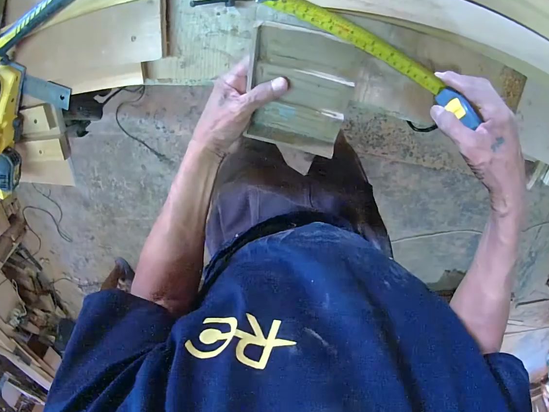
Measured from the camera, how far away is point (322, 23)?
25.7 centimetres

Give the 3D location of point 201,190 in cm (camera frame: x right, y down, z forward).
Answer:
(-9.0, -2.0, 36.7)

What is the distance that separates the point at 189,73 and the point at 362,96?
242 mm

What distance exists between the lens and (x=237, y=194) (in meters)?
0.547

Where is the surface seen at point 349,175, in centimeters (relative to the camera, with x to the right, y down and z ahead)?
(17.8, -7.4, 69.5)

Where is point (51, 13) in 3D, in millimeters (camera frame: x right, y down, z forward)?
(-288, -266, 252)

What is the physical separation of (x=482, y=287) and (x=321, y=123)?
0.279 m

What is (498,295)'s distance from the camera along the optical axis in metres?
0.261

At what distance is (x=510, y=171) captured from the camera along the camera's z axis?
229 millimetres

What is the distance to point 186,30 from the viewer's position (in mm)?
343

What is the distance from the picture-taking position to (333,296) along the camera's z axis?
0.240 meters

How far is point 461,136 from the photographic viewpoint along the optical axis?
256mm

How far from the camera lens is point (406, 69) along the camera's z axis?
0.287 metres

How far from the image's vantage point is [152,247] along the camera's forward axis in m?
0.342

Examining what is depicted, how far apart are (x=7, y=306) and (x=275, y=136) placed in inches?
86.73
